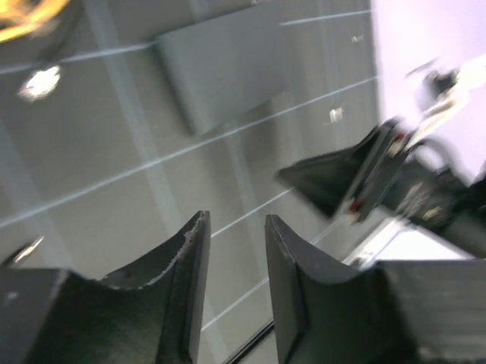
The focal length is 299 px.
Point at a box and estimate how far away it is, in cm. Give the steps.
Pixel: (221, 68)
Opposite edges: (212, 18), (244, 113)
Span in the image = √((244 − 212)² + (113 − 18)²) = 100 px
True span ≈ 9.9 cm
Distance from the camera = focal length × true span / span in the image = 299 × 9.9 / 100 = 29.6 cm
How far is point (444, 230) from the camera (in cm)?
25.8
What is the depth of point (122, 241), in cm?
29.3
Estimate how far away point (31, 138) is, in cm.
23.6
